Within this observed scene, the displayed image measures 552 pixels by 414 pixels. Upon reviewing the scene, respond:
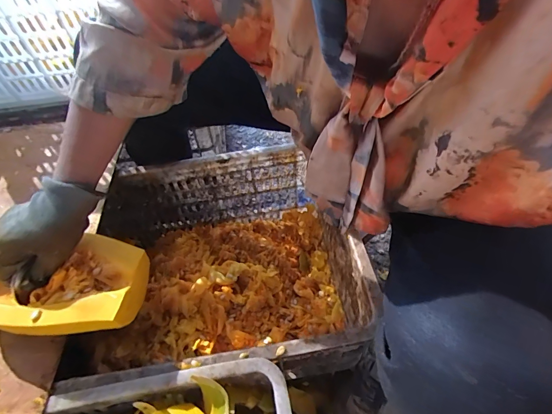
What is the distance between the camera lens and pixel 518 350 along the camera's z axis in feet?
0.66

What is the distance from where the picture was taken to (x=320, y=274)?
2.216 ft

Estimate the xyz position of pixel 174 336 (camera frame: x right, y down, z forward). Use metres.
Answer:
(-0.167, 0.215, 0.574)

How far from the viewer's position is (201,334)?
58.3cm

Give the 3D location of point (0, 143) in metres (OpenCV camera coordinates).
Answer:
(-0.513, -0.119, 0.645)

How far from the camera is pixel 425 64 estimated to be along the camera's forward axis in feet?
0.60

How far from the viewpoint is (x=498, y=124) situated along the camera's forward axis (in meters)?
0.20

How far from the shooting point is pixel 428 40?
0.583 feet

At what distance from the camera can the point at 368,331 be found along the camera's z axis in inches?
16.42

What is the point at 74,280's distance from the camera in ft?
1.31

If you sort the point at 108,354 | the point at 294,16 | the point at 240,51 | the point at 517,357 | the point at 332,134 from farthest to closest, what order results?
the point at 108,354 > the point at 240,51 > the point at 332,134 > the point at 294,16 > the point at 517,357

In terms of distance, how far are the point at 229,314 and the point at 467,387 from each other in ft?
1.51

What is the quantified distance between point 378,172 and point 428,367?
14.2 cm

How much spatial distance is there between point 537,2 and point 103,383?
1.616 ft

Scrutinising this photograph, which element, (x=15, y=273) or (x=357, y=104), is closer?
(x=357, y=104)

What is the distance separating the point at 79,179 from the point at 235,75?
231 mm

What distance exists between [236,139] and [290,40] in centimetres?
79.2

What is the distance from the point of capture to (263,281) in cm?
64.1

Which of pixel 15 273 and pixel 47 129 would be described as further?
pixel 47 129

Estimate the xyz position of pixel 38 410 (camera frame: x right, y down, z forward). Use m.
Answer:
(-0.259, 0.222, 0.380)

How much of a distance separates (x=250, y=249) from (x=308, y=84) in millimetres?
439

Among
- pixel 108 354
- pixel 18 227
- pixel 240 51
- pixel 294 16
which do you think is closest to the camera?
pixel 294 16
